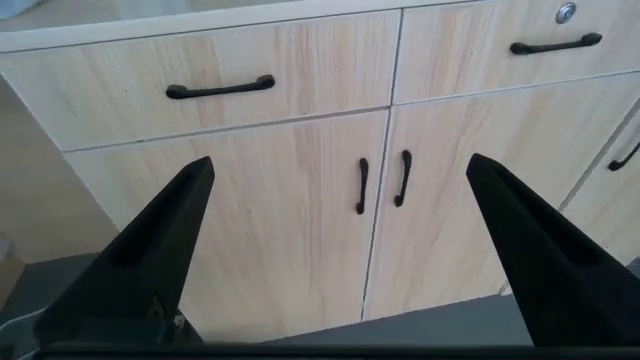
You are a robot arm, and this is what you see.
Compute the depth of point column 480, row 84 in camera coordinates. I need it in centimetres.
52.4 centimetres
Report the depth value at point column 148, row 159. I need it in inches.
18.8 inches
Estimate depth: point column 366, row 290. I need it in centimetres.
101.9 centimetres
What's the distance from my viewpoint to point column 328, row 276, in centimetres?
89.9 centimetres
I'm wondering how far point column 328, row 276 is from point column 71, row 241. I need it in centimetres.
105.4 centimetres
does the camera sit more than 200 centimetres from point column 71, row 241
no
